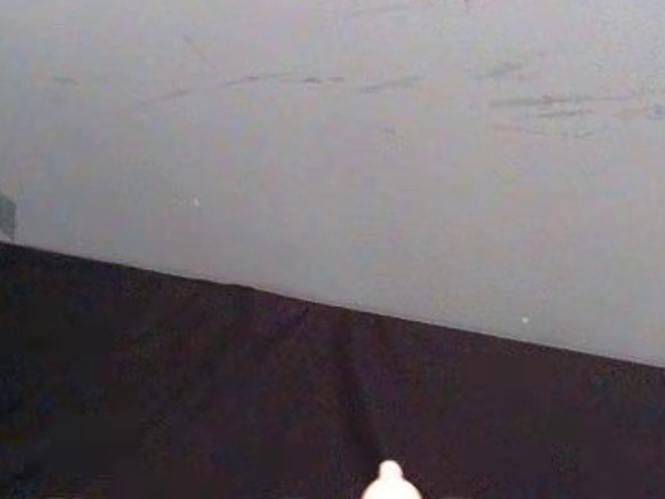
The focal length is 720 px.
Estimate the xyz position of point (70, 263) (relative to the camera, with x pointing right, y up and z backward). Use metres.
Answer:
(-0.270, -0.015, -0.748)

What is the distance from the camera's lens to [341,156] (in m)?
0.502

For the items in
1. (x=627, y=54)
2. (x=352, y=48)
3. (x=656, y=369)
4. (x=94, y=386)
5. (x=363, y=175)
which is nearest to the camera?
(x=627, y=54)

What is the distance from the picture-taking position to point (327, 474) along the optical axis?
396mm

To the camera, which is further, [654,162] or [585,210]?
[585,210]

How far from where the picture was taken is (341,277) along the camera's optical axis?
0.558m

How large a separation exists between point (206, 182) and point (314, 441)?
0.849 feet

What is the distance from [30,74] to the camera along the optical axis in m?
0.669

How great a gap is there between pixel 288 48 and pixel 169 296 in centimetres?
25.5

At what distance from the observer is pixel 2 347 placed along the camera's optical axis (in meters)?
0.620

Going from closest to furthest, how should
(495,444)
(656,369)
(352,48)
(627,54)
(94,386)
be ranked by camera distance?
(627,54)
(495,444)
(656,369)
(352,48)
(94,386)

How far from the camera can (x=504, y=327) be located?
48.7cm

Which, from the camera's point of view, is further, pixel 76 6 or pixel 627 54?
pixel 76 6

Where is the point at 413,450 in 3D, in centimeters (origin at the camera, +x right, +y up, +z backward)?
(4.6, -11.3, -40.0)

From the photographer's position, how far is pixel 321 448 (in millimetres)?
417

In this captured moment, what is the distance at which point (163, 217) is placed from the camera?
0.655m

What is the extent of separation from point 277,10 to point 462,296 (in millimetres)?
225

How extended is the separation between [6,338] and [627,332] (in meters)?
0.507

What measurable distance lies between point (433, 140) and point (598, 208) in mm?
108

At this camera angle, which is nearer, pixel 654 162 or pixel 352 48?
pixel 654 162

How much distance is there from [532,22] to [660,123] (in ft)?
0.277

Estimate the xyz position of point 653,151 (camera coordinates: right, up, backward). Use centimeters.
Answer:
(16.8, 5.1, -37.8)

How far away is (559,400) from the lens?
1.355 ft
